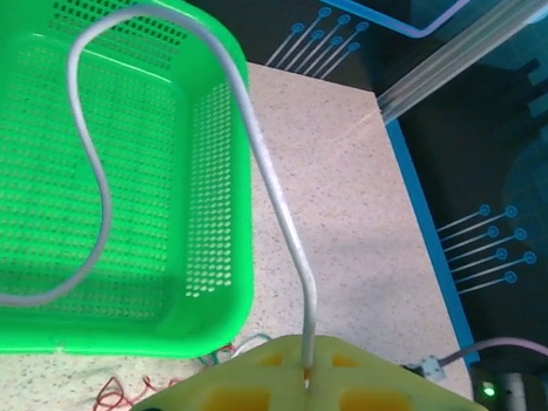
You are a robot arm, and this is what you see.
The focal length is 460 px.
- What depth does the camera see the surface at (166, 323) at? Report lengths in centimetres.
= 44.0
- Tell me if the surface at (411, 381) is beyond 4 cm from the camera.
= Yep.
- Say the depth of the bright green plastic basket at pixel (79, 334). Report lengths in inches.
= 12.7
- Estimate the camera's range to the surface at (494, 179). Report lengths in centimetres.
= 69.7
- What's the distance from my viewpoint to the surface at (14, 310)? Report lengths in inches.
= 15.3
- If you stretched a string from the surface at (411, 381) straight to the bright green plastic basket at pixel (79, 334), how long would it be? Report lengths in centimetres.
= 30.1
